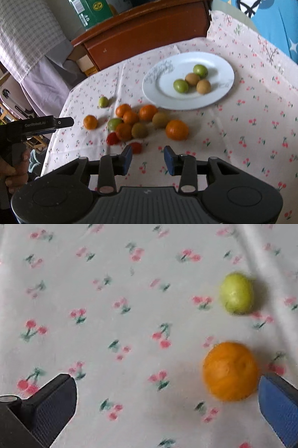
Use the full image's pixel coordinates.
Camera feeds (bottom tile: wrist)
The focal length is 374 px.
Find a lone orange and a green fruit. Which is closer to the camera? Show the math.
Lone orange: at (229, 370), depth ≈ 20.3 cm
Green fruit: at (237, 292), depth ≈ 25.3 cm
Depths: 20.3 < 25.3
Answer: lone orange
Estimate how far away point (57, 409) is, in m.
0.116
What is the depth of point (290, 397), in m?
0.111
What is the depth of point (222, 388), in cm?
20.4
